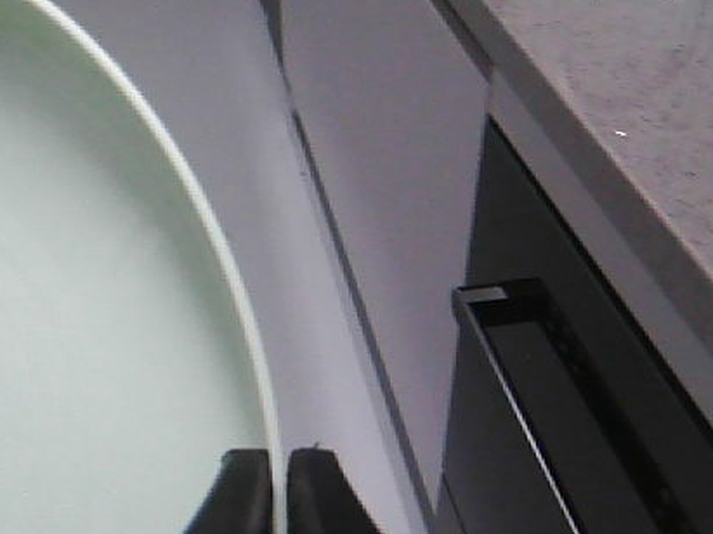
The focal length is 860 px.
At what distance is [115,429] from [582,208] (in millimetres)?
523

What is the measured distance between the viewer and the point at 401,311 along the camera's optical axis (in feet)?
4.032

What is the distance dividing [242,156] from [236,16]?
0.853m

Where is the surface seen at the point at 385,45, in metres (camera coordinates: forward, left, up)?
(1.120, -0.036, 0.284)

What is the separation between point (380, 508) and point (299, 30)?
41.50 inches

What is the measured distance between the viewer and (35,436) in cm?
14.6

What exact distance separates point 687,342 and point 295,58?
1.598 metres

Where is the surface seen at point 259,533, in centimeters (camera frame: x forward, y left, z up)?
(9.0, 1.0, -2.8)

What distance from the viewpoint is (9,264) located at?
15.0 cm

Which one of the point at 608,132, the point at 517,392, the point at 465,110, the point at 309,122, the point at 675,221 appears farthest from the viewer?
the point at 309,122

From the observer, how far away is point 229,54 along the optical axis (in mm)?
2529

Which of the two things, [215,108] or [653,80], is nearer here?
[653,80]

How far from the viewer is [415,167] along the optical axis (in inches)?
41.44

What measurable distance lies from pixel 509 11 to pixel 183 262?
0.655 meters

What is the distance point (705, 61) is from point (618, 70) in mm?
66

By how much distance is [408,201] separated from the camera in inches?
43.87

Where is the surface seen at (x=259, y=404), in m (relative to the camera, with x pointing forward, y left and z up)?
(0.131, 0.015, -0.021)

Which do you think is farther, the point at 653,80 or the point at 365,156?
the point at 365,156

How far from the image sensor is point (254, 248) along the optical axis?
5.925ft

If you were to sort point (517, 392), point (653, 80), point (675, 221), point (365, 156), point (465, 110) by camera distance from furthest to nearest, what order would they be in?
1. point (365, 156)
2. point (465, 110)
3. point (517, 392)
4. point (653, 80)
5. point (675, 221)

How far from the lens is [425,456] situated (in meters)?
1.168

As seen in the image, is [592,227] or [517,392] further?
[517,392]

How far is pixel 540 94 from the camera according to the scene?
663 millimetres
